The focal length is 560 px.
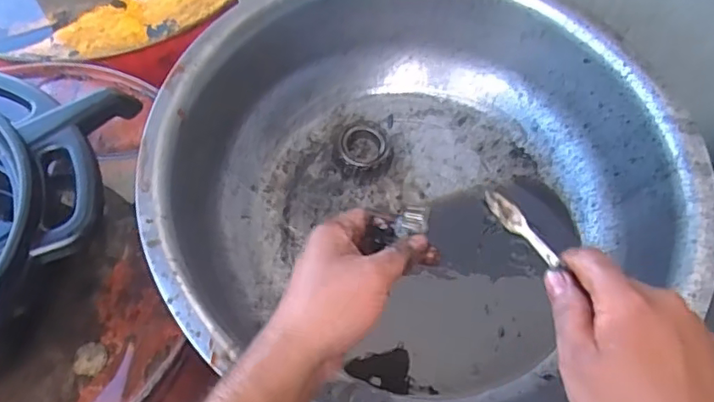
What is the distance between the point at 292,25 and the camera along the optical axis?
64.8cm

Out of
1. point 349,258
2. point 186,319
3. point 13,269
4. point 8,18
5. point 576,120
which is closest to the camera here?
point 349,258

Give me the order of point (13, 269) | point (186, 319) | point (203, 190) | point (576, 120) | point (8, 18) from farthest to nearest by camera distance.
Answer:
point (8, 18) > point (576, 120) > point (203, 190) > point (13, 269) > point (186, 319)

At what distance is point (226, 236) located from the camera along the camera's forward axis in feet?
1.947

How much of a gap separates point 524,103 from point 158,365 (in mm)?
518

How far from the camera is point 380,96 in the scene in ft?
2.426

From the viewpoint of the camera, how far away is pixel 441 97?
73.5 cm

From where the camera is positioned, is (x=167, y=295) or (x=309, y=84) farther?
(x=309, y=84)

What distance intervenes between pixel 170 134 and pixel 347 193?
8.64 inches

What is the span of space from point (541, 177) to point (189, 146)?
1.346 ft

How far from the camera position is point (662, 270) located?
0.511 metres

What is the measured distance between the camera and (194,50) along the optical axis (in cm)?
56.9

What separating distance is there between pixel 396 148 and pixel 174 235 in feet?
1.029

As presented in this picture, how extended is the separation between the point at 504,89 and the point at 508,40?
0.063m

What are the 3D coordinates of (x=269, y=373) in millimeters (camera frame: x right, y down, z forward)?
(-51, 100, 325)

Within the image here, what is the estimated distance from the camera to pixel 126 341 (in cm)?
58.2

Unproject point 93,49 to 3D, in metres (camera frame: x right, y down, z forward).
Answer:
(-0.412, -0.237, 0.879)

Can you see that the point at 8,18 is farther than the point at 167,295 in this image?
Yes

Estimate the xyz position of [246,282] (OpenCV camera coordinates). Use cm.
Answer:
(-11.2, 8.3, 56.7)

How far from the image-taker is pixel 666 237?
52.1 centimetres

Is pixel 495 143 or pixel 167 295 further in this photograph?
pixel 495 143

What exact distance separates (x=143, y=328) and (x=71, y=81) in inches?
16.59

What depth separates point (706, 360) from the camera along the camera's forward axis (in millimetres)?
299
